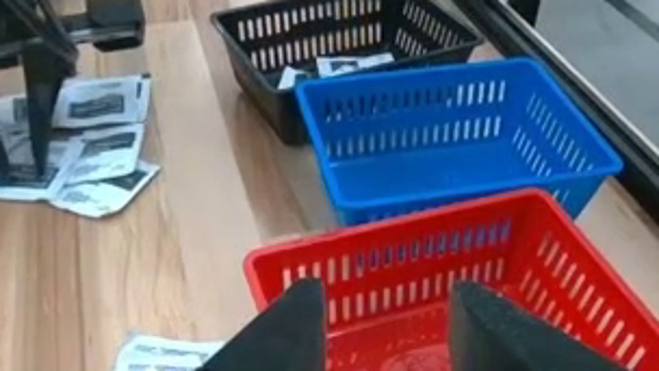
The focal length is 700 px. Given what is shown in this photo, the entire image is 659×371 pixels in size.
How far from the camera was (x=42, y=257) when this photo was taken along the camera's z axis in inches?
14.90

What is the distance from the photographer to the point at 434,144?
453 mm

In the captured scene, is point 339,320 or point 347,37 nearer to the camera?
point 339,320

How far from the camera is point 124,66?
53.0 centimetres

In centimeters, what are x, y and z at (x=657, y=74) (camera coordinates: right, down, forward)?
(96.8, -32.6, 207.7)

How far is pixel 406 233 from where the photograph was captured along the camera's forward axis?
327 millimetres

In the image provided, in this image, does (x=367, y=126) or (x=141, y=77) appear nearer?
(x=367, y=126)

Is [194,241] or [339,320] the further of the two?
[194,241]

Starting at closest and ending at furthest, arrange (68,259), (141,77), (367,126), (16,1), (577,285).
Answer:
(577,285) → (16,1) → (68,259) → (367,126) → (141,77)

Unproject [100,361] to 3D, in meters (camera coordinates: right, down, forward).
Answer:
(-0.108, 0.083, 0.330)

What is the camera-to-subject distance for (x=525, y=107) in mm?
435

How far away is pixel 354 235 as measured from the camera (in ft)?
1.041

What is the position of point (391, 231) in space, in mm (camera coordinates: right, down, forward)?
(28, 21, 323)

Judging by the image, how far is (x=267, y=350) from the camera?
80mm

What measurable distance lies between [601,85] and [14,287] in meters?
1.941

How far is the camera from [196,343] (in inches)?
13.28

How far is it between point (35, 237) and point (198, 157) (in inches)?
4.30

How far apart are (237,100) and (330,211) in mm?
130

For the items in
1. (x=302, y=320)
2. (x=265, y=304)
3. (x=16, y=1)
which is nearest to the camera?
(x=302, y=320)

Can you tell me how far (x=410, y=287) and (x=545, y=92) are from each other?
15.4 centimetres

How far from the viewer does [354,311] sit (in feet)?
1.119

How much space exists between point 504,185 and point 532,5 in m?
0.322

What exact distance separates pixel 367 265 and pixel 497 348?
0.246 m
